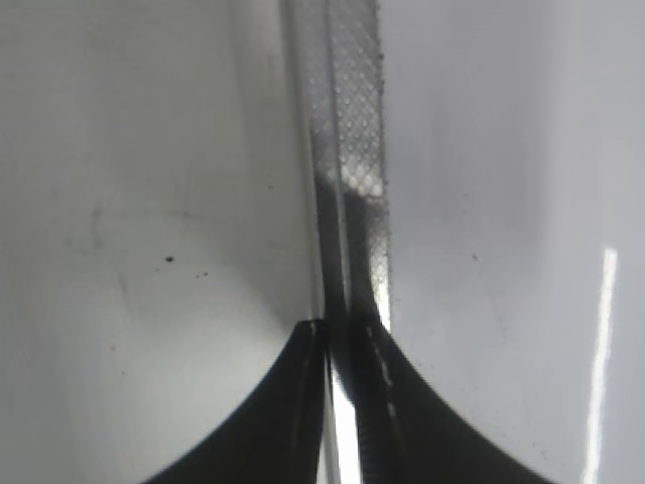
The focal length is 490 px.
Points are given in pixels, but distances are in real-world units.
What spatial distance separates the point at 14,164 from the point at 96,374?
5.2cm

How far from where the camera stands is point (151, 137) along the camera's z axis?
0.334 ft

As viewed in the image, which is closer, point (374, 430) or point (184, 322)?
point (374, 430)

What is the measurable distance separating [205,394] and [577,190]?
0.10 m

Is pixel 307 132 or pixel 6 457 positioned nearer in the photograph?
pixel 307 132

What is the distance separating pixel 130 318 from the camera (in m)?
0.11

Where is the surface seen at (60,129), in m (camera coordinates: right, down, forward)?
(-0.054, -0.020, 0.102)

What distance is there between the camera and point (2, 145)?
0.10 m

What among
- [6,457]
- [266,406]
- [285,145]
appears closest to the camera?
[266,406]

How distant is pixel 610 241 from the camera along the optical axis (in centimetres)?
11.6

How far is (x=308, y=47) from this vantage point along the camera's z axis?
97mm

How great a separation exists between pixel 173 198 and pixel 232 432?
5.1 centimetres

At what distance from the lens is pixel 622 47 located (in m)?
0.11

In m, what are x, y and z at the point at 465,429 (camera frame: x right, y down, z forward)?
(0.021, 0.030, 0.074)

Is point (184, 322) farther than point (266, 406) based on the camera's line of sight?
Yes

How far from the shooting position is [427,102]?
0.10 metres

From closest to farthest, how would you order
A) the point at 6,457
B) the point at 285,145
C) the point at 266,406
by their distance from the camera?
the point at 266,406, the point at 285,145, the point at 6,457

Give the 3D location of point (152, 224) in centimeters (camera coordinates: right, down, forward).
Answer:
(-3.6, 0.0, 10.5)

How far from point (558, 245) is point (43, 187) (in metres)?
0.11

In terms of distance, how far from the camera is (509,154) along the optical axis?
0.352 ft

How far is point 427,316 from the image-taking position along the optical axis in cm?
11.7

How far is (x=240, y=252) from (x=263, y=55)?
0.04 m

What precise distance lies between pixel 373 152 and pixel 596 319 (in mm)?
71
